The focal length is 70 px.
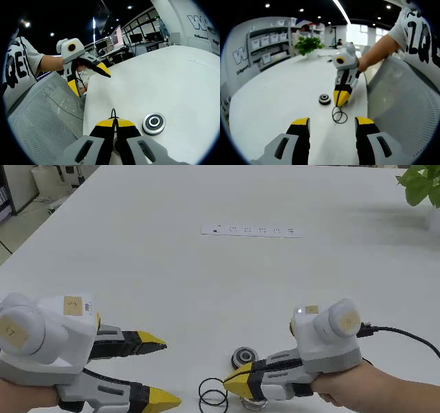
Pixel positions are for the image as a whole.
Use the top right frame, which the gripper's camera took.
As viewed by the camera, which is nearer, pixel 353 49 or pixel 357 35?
pixel 353 49

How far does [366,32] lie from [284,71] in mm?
4795

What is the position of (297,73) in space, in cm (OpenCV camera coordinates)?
(-25.2, -7.9, 49.4)

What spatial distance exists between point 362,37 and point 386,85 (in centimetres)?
466.1

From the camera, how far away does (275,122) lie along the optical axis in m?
0.170

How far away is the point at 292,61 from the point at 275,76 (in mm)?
461

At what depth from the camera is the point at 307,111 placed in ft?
0.733

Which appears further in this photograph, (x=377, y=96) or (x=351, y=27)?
(x=351, y=27)

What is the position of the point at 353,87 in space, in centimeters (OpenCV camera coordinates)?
(6.7, 0.8, 21.2)

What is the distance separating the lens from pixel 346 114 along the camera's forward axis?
0.706 feet

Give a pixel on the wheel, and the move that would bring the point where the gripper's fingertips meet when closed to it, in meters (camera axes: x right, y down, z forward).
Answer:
[325,99], offset (-0.026, -0.007, 0.134)

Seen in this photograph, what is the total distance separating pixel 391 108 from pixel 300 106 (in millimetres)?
308

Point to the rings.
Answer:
(339, 115)

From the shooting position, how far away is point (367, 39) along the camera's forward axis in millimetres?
3412

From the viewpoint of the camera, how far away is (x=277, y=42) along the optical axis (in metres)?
1.420

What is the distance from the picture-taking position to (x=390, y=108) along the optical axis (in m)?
0.164

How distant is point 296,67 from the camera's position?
2.051 feet

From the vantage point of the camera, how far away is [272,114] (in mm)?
192

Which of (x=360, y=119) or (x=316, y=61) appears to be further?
(x=316, y=61)
